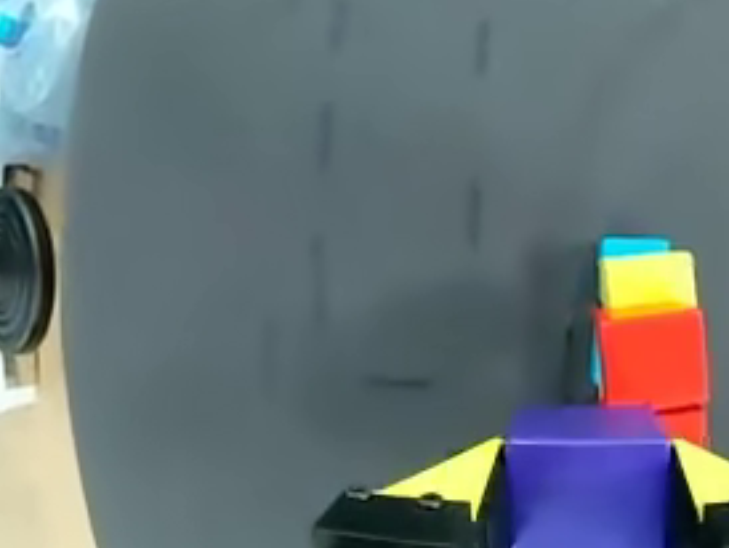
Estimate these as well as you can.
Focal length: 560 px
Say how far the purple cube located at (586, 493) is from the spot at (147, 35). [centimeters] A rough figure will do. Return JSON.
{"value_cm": 37}

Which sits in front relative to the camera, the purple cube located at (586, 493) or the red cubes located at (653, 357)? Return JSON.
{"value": "purple cube"}

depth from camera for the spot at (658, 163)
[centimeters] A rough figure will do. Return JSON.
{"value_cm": 25}

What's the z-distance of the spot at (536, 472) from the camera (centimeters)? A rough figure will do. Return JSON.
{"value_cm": 10}

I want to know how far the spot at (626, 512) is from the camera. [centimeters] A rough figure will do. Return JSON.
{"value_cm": 9}

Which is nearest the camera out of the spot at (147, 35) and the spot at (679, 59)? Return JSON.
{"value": "spot at (679, 59)"}

